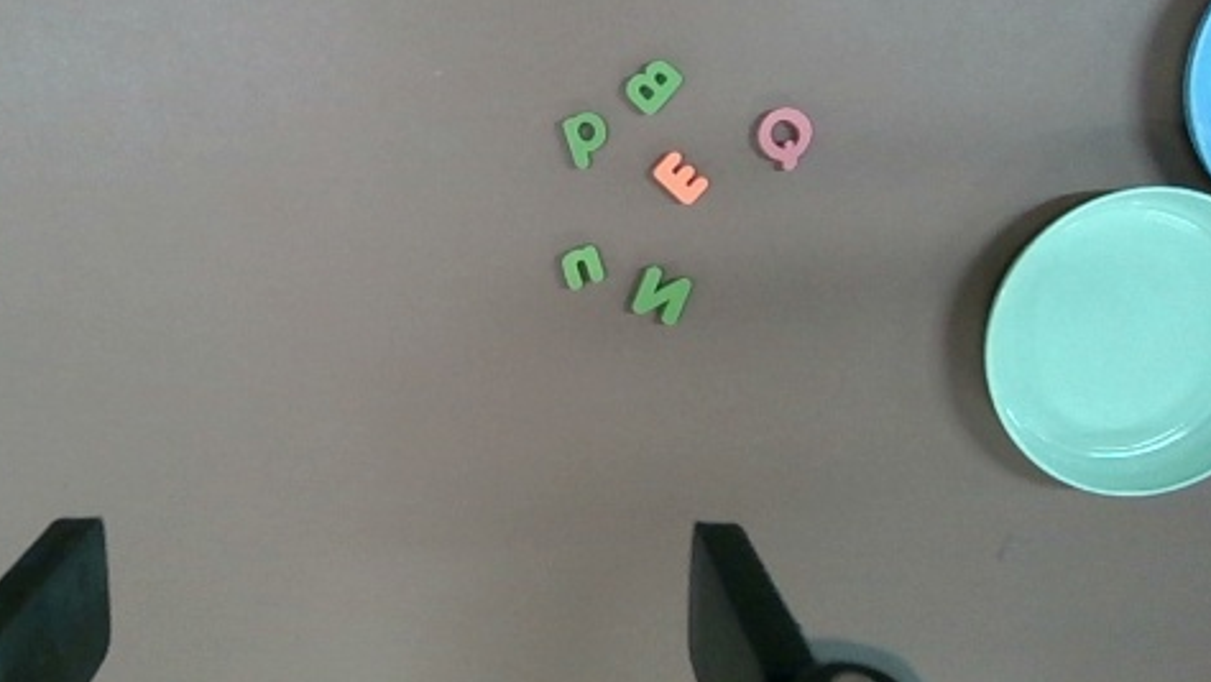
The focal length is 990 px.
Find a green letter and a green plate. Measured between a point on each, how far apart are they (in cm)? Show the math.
Green letter: pixel (652, 295), depth: about 62.9 cm
Green plate: pixel (1130, 315), depth: about 63.4 cm
Difference in the image plane: about 31.1 cm
Depth difference = 63.4 - 62.9 = 0.5 cm
Distance = sqrt(difference in the image plane^2 + depth difference^2) = sqrt(31.1^2 + 0.5^2) = 31.1 cm
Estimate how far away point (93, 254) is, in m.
0.628
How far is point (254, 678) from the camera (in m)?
0.666
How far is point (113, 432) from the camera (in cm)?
64.3
